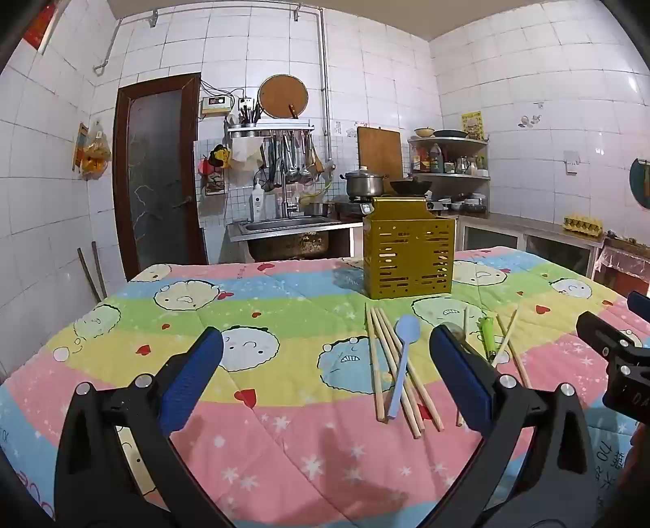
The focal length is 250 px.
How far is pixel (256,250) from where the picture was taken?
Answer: 1266 mm.
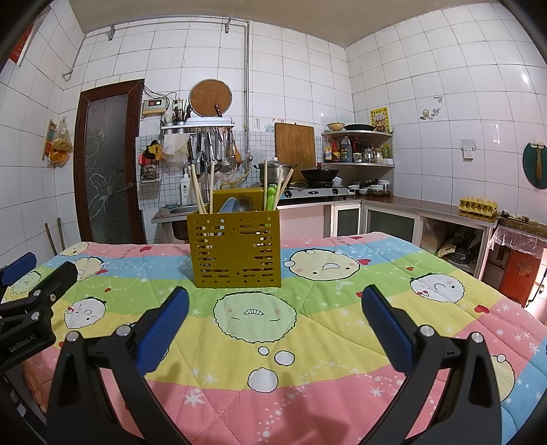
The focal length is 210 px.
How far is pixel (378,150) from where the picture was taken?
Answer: 1852 mm.
